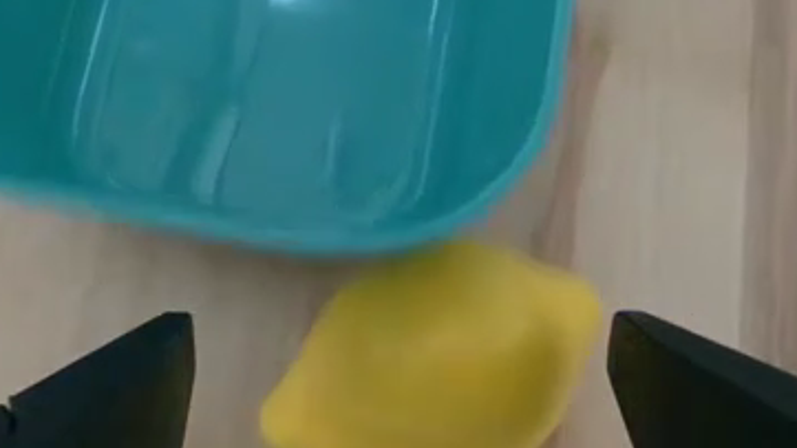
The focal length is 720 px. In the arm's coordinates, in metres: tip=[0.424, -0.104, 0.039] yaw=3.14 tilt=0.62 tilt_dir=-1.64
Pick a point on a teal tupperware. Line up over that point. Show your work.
Teal tupperware: pixel (29, 84)
Spot straight below the gripper: (399, 358)
Gap right in the picture ≈ -0.072 m
Gap up in the picture ≈ 0.056 m
Picture right, in the arm's axes = (cos(yaw), sin(yaw)) = (cos(3.14), sin(3.14)) = (-1.000, 0.002)
Picture up, in the arm's axes = (-sin(yaw), cos(yaw)) = (-0.002, -1.000)
Move = gap right × picture right + gap up × picture up = -0.072 × (-1.000, 0.002) + 0.056 × (-0.002, -1.000) = (0.072, -0.056) m
New position = tip + move = (0.424, -0.104) + (0.072, -0.056) = (0.496, -0.160) m
Distance to move = √(0.072² + (-0.056)²) = 0.091 m
Lined up before the move (within 0.02 m)? 0.091 ≥ 0.02, so no
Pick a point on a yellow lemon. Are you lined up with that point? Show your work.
Yellow lemon: pixel (438, 369)
Spot straight below the gripper: (399, 358)
Gap right in the picture ≈ 0.006 m
Gap up in the picture ≈ -0.001 m
Picture right, in the arm's axes = (cos(yaw), sin(yaw)) = (cos(3.14), sin(3.14)) = (-1.000, 0.002)
Picture up, in the arm's axes = (-sin(yaw), cos(yaw)) = (-0.002, -1.000)
Move = gap right × picture right + gap up × picture up = 0.006 × (-1.000, 0.002) + (-0.001) × (-0.002, -1.000) = (-0.006, 0.001) m
New position = tip + move = (0.424, -0.104) + (-0.006, 0.001) = (0.418, -0.103) m
Distance to move = √((-0.006)² + 0.001²) = 0.006 m
Lined up (within 0.02 m)? 0.006 < 0.02, so yes
